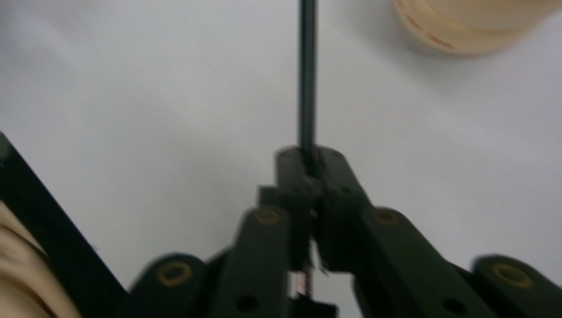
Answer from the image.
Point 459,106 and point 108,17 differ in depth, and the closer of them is point 459,106.
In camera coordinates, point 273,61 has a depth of 22.5cm.
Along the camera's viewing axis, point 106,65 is 24.6cm out.
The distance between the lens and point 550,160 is 19.0cm.
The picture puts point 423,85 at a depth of 20.6cm.
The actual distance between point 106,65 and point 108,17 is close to 4.3cm.
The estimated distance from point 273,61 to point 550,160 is 20.4cm.
